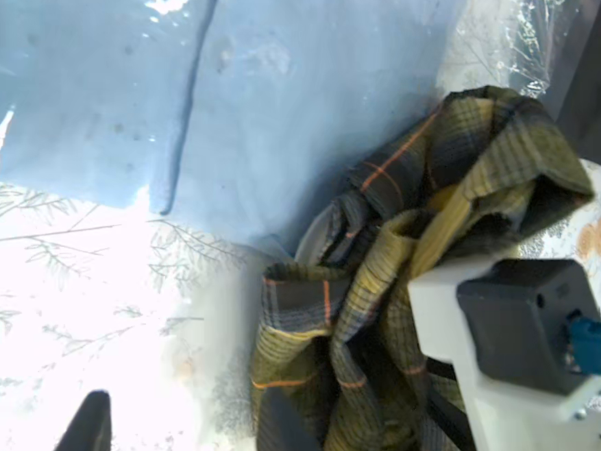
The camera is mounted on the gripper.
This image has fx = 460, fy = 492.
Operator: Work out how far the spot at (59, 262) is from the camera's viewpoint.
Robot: ~170 mm
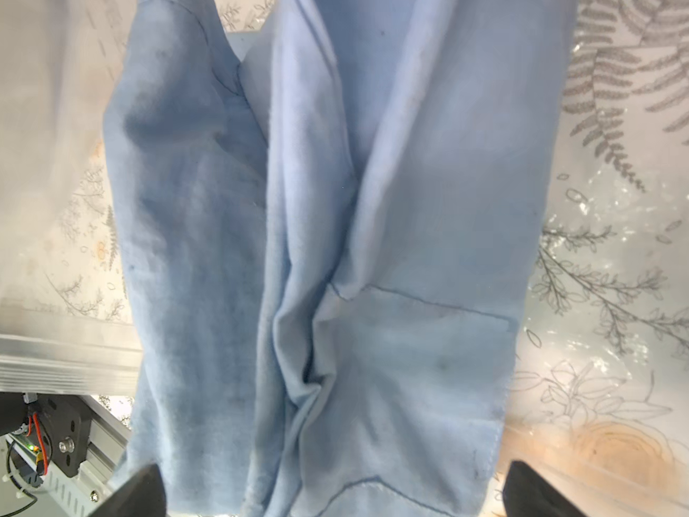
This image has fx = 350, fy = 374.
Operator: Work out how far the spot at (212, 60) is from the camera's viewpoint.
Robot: ~153 mm
